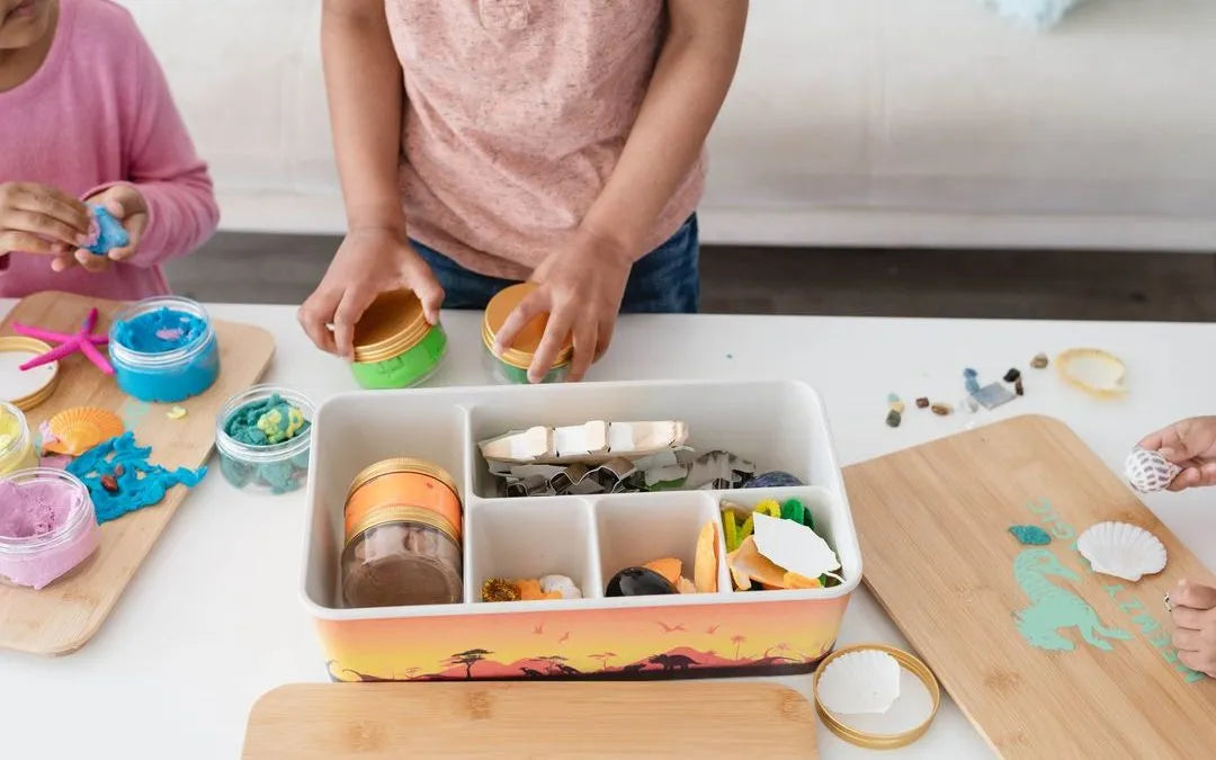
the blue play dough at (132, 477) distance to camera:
112.3 centimeters
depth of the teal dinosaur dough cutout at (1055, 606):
104.4 centimeters
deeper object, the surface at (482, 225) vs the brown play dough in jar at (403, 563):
the surface at (482, 225)
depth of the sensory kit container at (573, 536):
103.7 centimeters
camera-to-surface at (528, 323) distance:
116.8 centimeters
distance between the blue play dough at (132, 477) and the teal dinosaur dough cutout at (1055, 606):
59.1 centimeters
